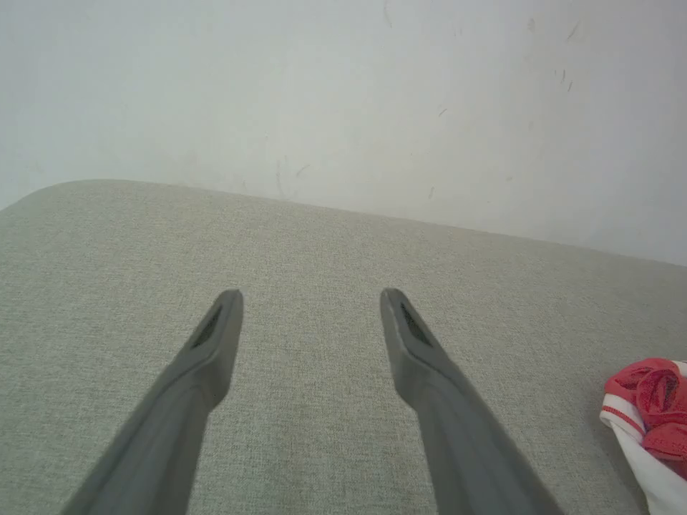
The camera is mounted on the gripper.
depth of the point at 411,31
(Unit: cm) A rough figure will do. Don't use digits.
Forty-seven centimetres.
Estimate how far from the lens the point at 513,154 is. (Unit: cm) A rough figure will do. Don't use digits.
Fifty-nine centimetres.
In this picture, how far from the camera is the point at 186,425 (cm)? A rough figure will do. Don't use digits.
Six centimetres.
